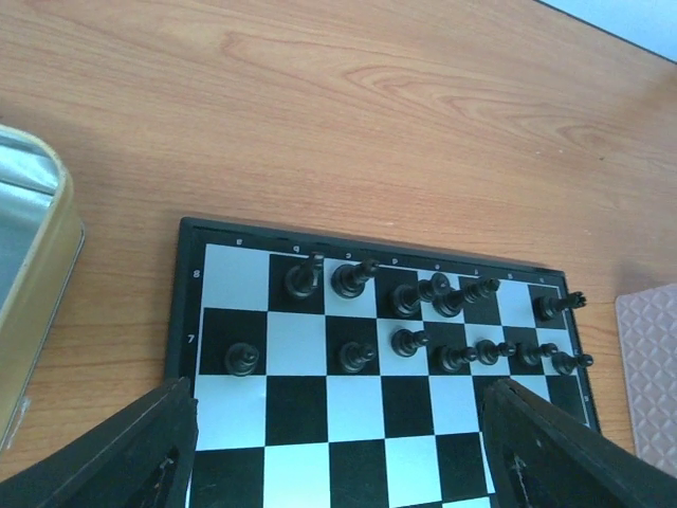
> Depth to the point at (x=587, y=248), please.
Depth: 367 mm.
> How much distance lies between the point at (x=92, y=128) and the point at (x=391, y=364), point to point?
Somewhere around 208 mm.
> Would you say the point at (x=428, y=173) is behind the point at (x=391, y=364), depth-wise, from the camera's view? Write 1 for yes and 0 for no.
1
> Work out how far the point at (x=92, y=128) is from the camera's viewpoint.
Estimated at 222 mm.
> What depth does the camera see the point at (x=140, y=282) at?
I'd estimate 206 mm.
